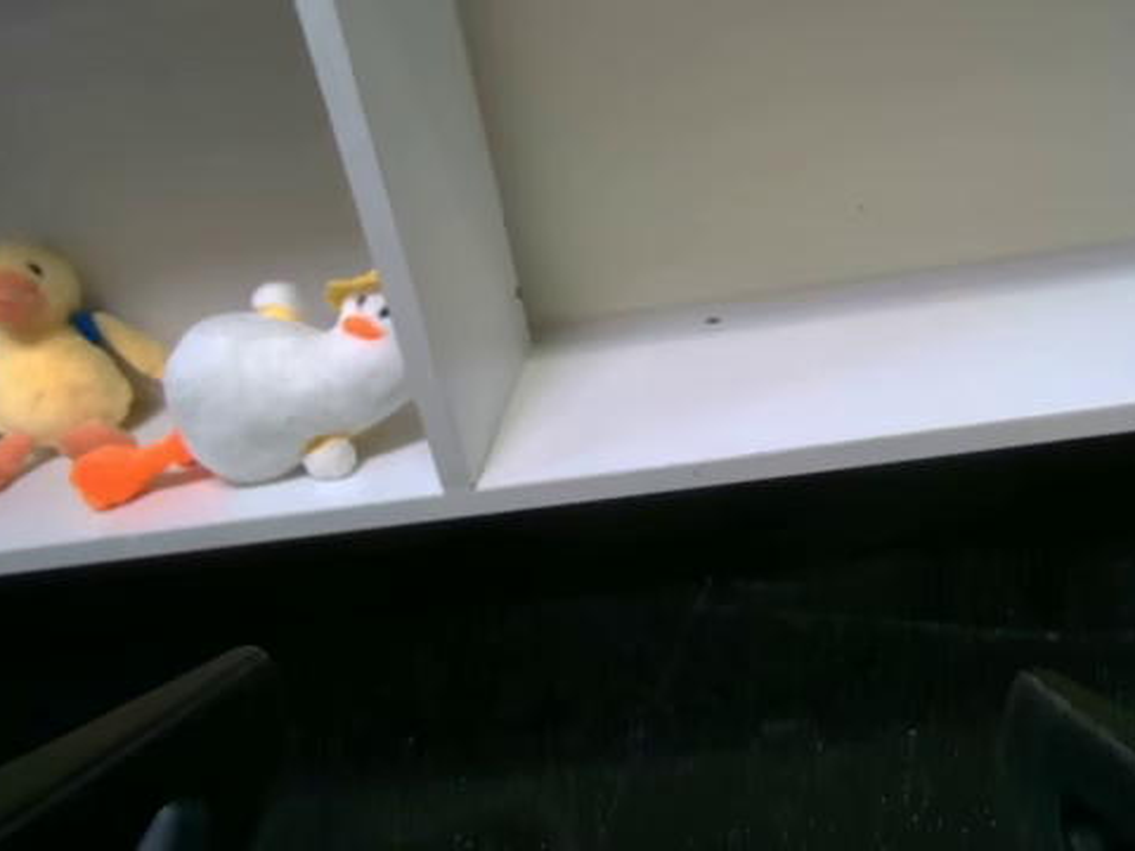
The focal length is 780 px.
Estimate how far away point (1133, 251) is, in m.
0.461
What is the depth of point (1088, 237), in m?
0.480
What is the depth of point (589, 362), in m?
0.427
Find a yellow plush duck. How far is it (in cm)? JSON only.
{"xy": [43, 367], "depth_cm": 39.9}
